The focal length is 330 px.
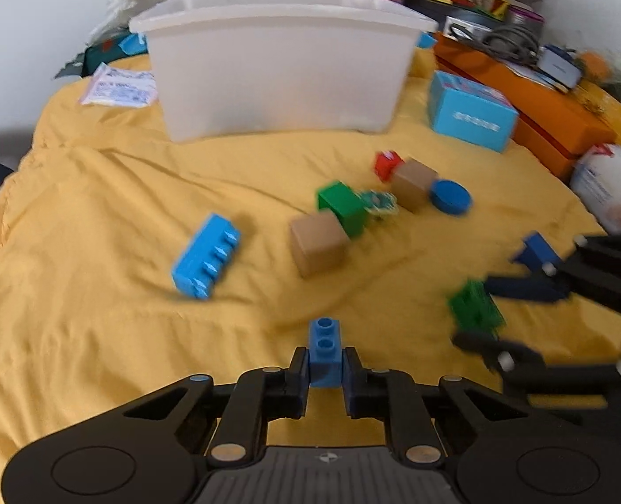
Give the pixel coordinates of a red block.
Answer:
[387, 164]

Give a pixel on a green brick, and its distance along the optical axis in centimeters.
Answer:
[343,206], 21.1 centimeters

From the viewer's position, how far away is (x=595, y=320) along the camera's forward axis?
0.19 metres

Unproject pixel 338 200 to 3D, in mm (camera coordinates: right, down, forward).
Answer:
(18, -34, 215)

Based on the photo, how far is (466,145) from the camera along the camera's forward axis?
0.34 metres

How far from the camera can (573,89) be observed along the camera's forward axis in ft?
1.08

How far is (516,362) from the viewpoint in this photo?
0.398 feet

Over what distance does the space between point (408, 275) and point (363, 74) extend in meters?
0.20

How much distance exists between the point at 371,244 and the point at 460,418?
16.8 cm

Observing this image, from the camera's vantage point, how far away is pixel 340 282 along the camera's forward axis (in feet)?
0.67

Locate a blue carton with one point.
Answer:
[471,113]

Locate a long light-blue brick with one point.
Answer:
(206, 256)

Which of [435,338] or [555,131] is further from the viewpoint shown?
[555,131]

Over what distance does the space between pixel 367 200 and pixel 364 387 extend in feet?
0.54

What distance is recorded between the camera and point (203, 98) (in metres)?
0.27

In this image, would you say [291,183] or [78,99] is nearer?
[291,183]

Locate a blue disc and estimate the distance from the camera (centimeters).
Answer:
(451, 197), 26.1 centimeters

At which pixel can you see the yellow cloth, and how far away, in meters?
(104, 320), 0.170 meters

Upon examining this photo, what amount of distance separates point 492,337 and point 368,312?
2.93 inches

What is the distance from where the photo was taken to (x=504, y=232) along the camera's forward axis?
247mm

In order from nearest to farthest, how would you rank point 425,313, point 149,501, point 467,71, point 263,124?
1. point 149,501
2. point 425,313
3. point 263,124
4. point 467,71

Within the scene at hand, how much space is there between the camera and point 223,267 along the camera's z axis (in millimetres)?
205

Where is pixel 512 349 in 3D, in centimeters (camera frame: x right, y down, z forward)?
(9.3, 4.3, 12.7)
